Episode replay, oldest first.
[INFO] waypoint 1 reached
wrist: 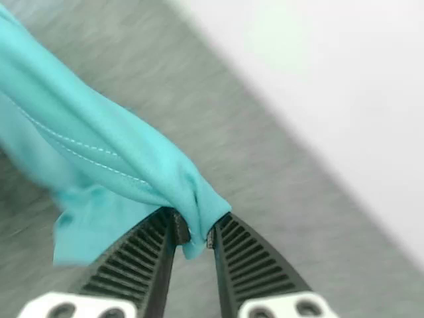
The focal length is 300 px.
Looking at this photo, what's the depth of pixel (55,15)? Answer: Around 442 mm
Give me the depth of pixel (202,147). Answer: Around 453 mm
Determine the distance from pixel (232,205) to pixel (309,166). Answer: Around 184 mm
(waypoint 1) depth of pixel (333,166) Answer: Around 558 mm
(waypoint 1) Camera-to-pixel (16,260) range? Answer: Around 303 mm
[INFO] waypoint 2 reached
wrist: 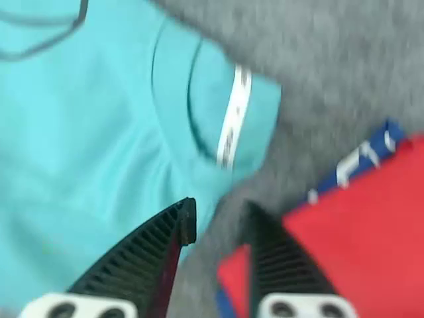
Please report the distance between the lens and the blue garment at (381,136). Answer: Around 203 mm
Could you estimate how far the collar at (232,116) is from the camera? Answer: Around 187 mm
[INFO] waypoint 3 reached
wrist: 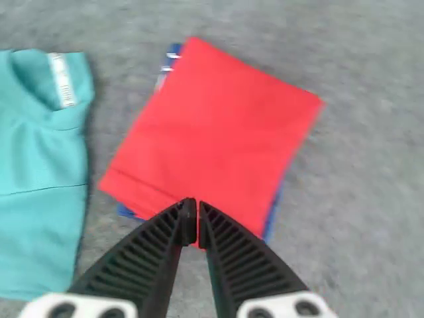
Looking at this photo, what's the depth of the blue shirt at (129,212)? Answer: Around 255 mm
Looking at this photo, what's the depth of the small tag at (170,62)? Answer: Around 281 mm
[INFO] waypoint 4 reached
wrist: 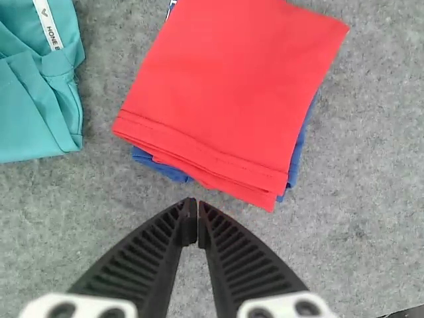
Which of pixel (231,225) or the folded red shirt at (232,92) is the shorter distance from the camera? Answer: Pixel (231,225)
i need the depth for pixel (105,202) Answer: Around 267 mm
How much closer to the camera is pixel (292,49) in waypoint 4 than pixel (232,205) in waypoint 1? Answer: 200 mm
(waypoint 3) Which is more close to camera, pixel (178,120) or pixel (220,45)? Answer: Pixel (178,120)
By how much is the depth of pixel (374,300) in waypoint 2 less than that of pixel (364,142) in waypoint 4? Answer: 132 mm
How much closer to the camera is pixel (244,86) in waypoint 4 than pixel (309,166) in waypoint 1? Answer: 306 mm
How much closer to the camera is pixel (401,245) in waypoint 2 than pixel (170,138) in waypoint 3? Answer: 67 mm
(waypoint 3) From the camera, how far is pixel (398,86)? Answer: Around 352 mm
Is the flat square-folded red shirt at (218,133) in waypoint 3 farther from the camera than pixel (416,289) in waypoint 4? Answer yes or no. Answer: No
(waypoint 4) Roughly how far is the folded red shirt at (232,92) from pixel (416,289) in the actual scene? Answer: Around 309 mm
